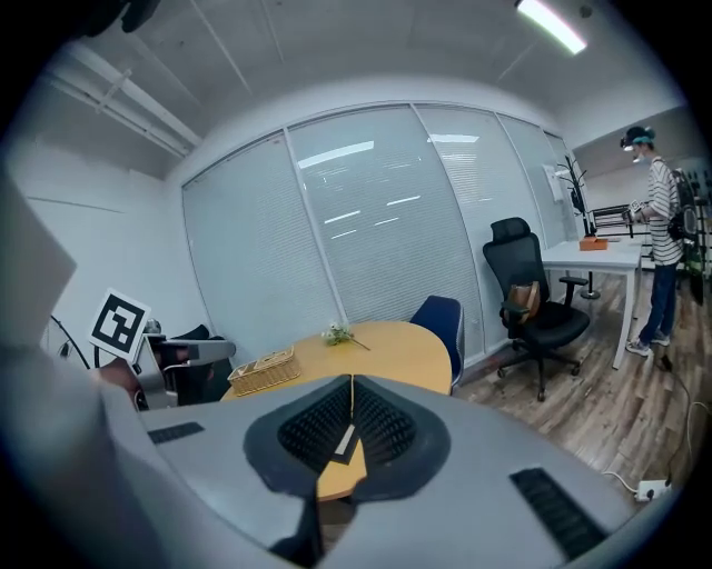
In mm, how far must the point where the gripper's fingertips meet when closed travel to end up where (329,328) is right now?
802

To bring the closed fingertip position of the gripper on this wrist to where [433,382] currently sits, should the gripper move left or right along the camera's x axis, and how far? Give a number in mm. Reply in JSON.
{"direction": "right", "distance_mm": 213}

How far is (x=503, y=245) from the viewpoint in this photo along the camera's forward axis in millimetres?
999

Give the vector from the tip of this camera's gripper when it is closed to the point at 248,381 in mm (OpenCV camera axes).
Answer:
(-430, 318, 451)

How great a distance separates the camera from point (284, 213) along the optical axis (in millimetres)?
1027

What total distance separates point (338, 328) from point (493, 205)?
1563 mm

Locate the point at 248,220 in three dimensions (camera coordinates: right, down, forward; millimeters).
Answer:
(-764, -490, 1013)

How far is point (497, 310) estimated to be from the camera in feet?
3.962

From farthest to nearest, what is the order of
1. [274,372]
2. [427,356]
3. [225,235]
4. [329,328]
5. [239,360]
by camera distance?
[239,360]
[225,235]
[329,328]
[274,372]
[427,356]

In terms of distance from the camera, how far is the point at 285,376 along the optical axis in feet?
1.989

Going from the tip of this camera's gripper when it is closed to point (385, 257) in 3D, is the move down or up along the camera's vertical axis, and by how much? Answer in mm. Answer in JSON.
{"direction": "up", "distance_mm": 272}

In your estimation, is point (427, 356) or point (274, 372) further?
point (274, 372)

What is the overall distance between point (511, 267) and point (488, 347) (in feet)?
2.444

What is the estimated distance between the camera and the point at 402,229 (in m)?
1.083

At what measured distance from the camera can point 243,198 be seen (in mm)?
988

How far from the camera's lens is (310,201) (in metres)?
1.028

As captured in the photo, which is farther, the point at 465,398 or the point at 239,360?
the point at 239,360

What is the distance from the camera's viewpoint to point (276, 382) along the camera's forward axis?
1.952ft

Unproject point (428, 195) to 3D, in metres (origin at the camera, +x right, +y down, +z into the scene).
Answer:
(0.519, -0.686, 1.061)

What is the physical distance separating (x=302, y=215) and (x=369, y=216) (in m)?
0.454

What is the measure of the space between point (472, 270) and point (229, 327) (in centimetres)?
192.5

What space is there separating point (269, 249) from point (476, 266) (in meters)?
1.537

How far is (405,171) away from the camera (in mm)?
1031

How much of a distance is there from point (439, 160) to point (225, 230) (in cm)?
170.6

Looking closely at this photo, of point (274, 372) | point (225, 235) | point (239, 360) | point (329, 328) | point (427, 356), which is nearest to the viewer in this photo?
point (427, 356)

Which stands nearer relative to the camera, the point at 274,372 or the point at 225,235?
the point at 274,372

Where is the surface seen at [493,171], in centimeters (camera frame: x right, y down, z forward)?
(120.8, -104.9, 105.3)
